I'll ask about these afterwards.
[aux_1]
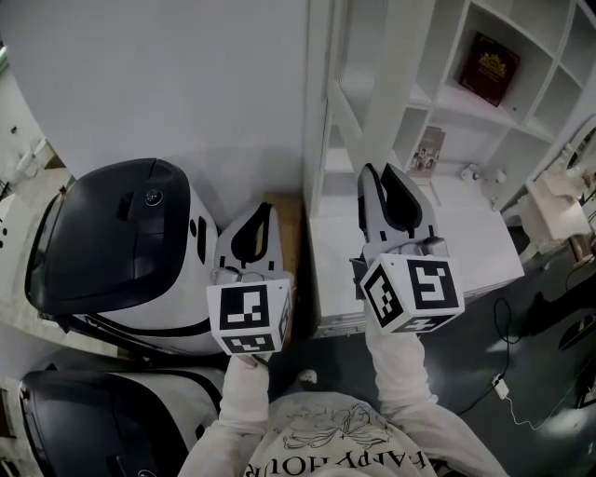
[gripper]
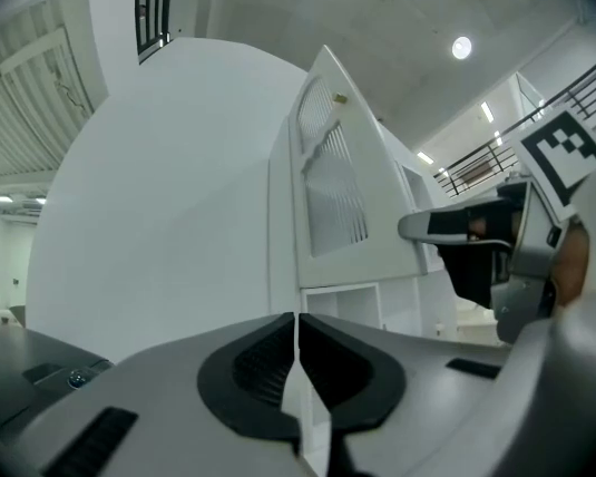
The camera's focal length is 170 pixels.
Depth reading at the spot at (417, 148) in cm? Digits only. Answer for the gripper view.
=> 492.1
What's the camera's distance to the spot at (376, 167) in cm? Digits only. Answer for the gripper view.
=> 20.5
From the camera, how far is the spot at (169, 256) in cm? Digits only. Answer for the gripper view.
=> 51.9
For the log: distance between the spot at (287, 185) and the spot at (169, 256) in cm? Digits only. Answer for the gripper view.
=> 48.9
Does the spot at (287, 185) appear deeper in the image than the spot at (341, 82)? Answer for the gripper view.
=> yep
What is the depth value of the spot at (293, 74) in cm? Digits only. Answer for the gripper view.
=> 125.8
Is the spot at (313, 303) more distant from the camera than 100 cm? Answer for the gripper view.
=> nope
